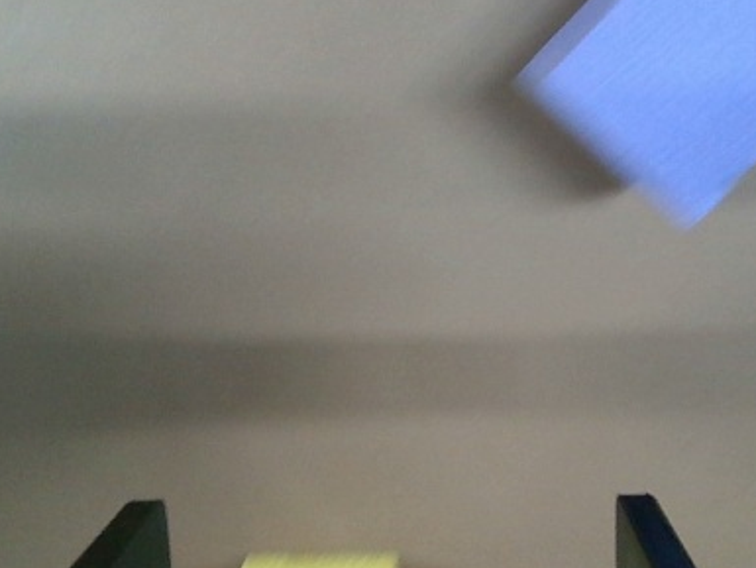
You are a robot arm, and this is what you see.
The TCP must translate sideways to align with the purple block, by 7.7 centimeters right.
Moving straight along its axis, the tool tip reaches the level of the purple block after 4.9 centimeters.
